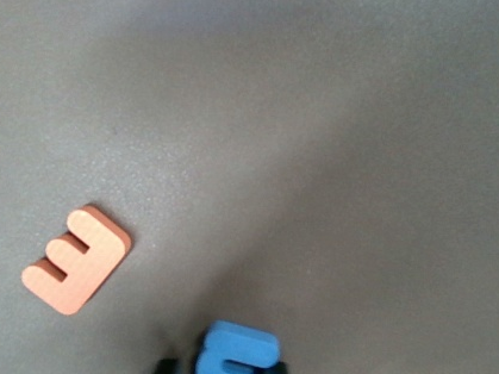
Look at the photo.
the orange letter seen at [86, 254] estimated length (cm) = 3.3
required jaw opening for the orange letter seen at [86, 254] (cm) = 1.9
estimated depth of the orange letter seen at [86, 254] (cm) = 14.1
